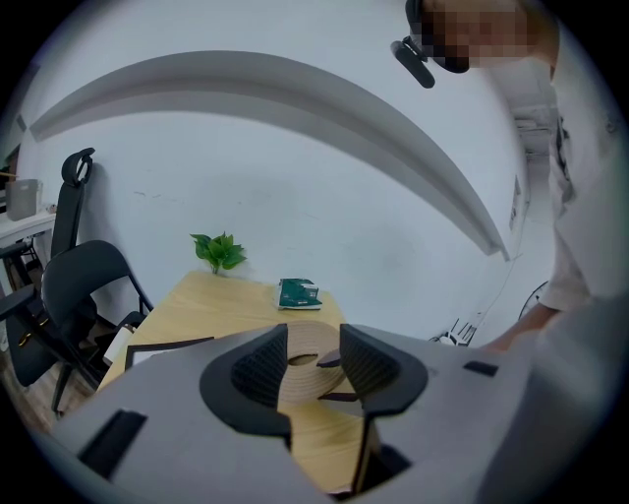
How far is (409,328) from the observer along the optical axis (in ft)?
3.23

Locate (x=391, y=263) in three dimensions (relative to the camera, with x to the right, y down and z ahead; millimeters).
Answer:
(397, 61, 717)

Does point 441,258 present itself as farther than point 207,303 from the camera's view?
Yes

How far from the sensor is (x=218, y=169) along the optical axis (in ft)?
1.41

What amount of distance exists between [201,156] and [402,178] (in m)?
0.83

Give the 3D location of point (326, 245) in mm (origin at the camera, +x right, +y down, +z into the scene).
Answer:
(48, -25, 609)

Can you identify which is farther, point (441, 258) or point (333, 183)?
point (441, 258)

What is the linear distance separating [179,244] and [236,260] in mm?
264

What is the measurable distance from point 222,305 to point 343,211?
21.67 inches

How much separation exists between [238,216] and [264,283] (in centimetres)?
29.1

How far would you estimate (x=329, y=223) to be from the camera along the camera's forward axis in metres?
0.58

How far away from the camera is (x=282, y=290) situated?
0.47 meters

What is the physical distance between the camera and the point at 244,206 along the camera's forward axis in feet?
1.62

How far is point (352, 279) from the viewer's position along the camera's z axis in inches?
27.20

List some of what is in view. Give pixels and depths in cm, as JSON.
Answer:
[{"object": "lid", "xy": [307, 345], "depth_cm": 28.1}]

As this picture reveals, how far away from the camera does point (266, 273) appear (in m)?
0.59

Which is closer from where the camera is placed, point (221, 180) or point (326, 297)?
point (221, 180)

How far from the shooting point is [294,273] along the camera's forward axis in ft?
2.02
